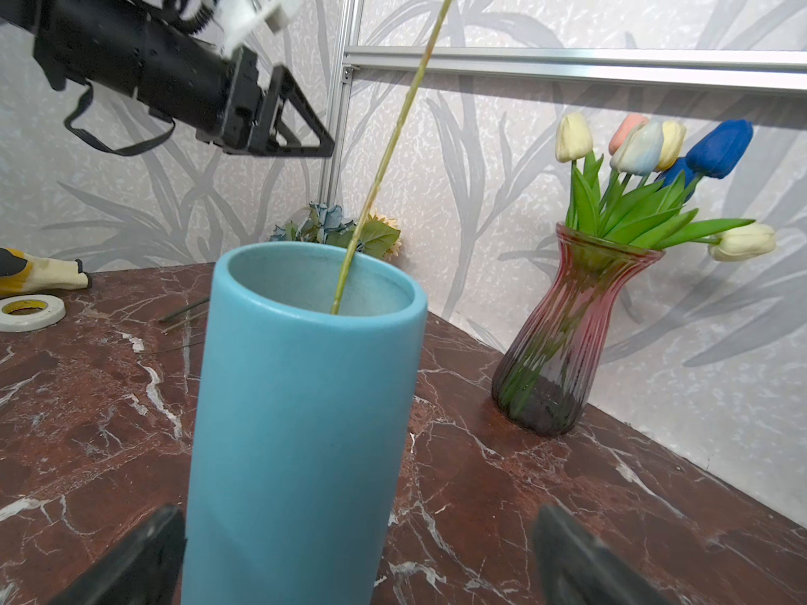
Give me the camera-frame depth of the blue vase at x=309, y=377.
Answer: 0.094 m
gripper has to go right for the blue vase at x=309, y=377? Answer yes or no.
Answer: no
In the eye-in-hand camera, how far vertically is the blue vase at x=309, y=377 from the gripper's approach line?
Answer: 0.032 m up
